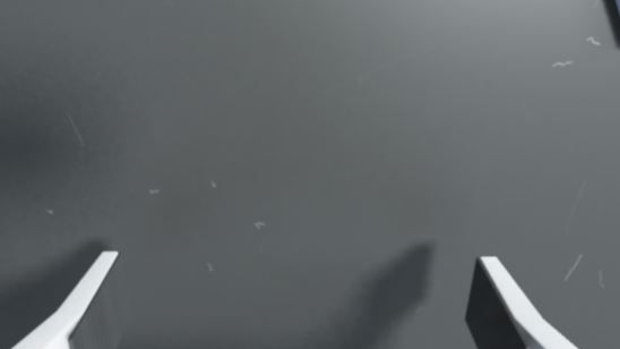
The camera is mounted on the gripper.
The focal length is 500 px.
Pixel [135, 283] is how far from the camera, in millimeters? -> 157 mm.
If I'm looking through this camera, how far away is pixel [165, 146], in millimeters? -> 137 mm.
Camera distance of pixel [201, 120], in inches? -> 5.3 in.
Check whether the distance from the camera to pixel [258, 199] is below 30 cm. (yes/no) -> Yes.
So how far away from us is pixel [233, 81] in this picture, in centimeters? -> 13.0 cm.
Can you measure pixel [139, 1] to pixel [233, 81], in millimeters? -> 30 mm.
